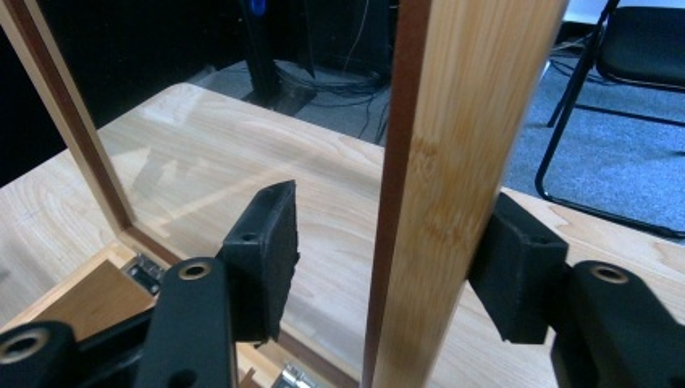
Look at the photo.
- depth at point [162, 366]: 4.8 centimeters
- camera proximity point [65, 238] vs point [634, 215]: Point [65, 238]
- camera depth of point [265, 328]: 7.5 centimeters
- point [561, 105] observed depth: 126.4 centimeters
- camera range to point [46, 194]: 40.2 centimeters
- point [511, 220] z-depth: 7.7 centimeters
